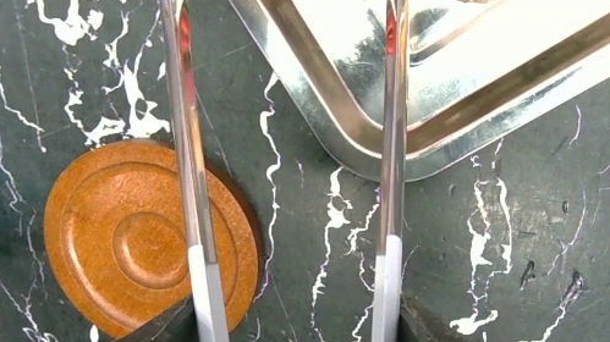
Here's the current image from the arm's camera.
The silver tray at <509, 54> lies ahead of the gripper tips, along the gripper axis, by 0.11 m.
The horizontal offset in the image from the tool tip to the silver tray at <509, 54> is 0.08 m to the right.
